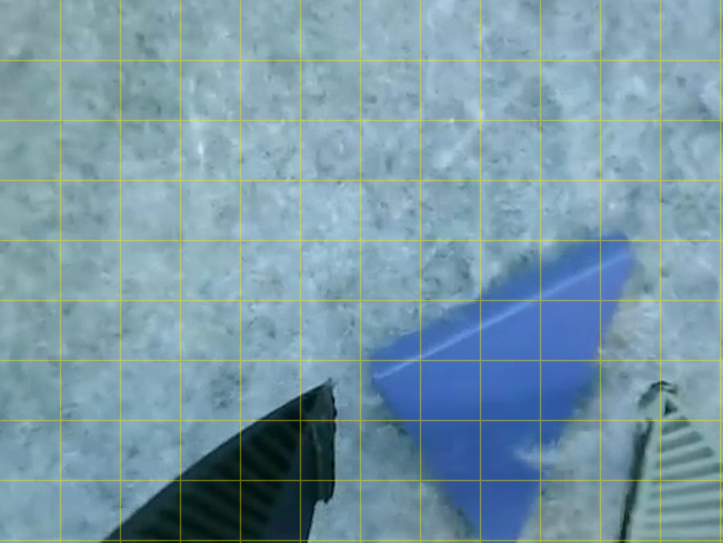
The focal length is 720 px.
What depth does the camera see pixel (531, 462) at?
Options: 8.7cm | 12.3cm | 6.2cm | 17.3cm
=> 12.3cm
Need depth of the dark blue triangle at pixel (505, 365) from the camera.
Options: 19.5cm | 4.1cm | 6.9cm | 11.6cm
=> 11.6cm
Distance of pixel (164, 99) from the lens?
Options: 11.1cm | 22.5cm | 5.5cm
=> 11.1cm
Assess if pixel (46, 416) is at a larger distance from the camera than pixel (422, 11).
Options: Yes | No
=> Yes
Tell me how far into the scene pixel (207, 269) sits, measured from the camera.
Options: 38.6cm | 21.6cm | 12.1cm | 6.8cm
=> 12.1cm
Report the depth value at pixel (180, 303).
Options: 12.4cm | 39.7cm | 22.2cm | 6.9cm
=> 12.4cm
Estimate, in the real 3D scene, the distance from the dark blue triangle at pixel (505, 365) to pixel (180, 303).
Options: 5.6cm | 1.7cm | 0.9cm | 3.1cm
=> 5.6cm
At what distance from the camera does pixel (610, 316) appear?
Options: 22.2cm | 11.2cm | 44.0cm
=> 11.2cm
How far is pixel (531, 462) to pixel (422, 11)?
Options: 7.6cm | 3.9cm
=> 7.6cm
